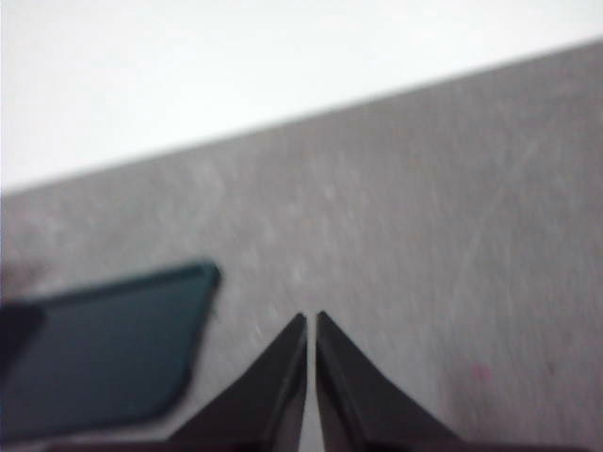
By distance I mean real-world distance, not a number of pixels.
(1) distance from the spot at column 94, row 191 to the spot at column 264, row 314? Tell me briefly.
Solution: Best guess: 48.4 centimeters.
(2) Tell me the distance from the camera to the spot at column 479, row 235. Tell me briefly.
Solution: That's 34.2 centimeters.
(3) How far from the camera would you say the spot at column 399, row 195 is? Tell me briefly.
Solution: About 42.7 centimeters from the camera.
